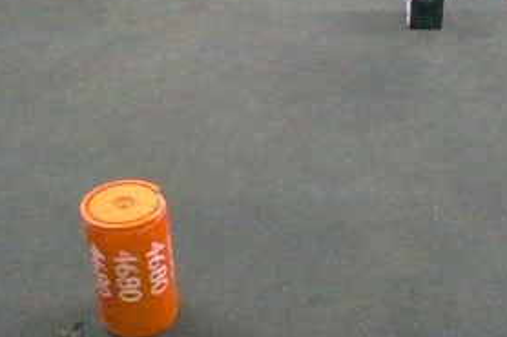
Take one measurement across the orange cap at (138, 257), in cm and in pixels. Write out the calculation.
Real size ≈ 4.2 cm
Edge pixels: (94, 267), (172, 251)
Apparent size = √((172 - 94)² + (267 - 251)²) = 80 px
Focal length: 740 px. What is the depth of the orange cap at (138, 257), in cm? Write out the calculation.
Depth = focal length · real size / apparent size = 740 · 4.2 / 80 = 38.9 cm
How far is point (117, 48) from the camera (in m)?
0.838
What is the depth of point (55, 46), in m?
0.840
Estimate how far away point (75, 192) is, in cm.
55.9
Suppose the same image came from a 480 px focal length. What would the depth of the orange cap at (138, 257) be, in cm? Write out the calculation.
Depth = focal length · real size / apparent size = 480 · 4.2 / 80 = 25.2 cm
